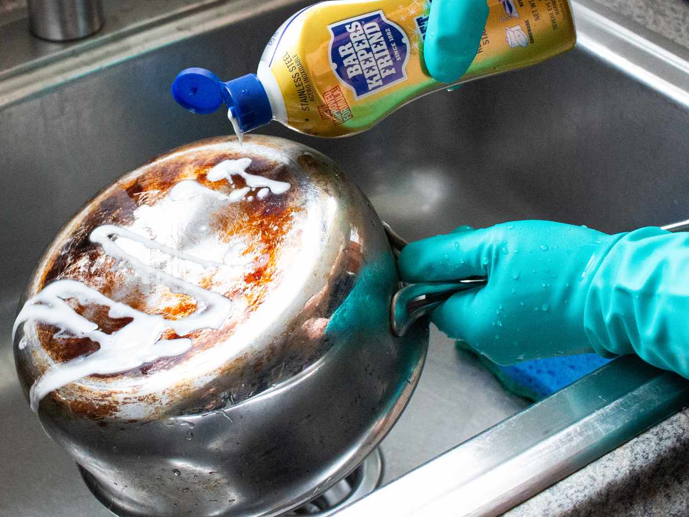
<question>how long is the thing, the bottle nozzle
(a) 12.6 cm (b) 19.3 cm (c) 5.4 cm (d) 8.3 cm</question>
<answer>(c) 5.4 cm</answer>
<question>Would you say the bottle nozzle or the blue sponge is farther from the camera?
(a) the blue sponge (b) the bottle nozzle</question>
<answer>(a) the blue sponge</answer>
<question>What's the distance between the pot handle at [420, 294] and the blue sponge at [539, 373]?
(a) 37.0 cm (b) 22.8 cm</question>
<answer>(b) 22.8 cm</answer>
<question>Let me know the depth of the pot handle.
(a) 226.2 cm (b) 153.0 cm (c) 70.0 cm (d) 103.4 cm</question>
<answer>(c) 70.0 cm</answer>
